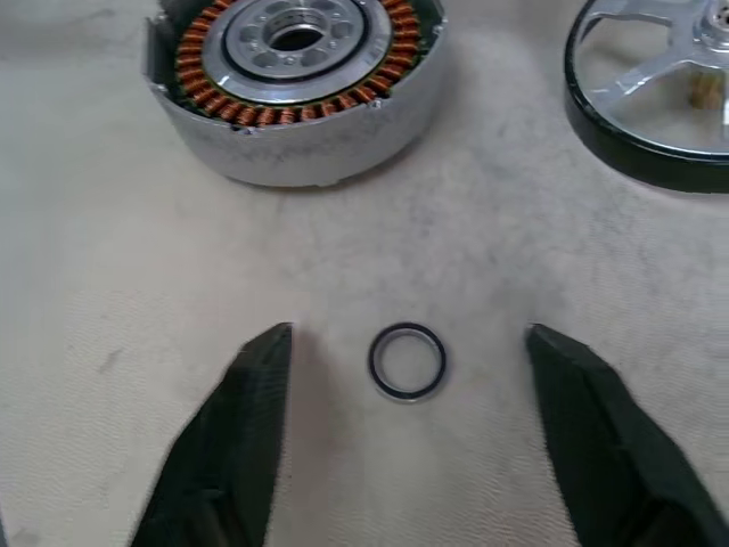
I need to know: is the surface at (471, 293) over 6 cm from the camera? Yes.
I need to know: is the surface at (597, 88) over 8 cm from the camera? Yes.
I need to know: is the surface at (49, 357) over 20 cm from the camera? No.
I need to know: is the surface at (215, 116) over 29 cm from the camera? No.
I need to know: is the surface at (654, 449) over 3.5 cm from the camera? Yes.
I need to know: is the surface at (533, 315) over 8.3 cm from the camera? Yes.
